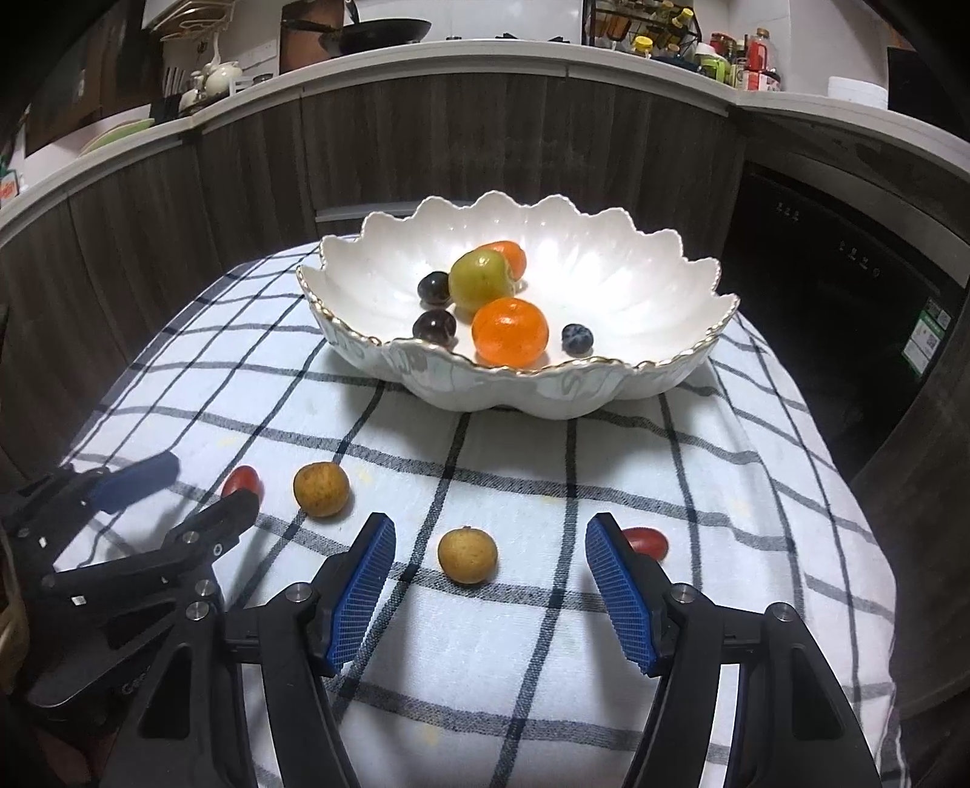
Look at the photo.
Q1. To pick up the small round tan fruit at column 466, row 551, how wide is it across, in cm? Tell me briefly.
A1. Something like 2.2 cm.

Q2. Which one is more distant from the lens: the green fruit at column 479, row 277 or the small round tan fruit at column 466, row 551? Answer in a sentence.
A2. The farther one is the green fruit.

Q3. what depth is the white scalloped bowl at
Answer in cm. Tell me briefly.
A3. Close to 25.5 cm.

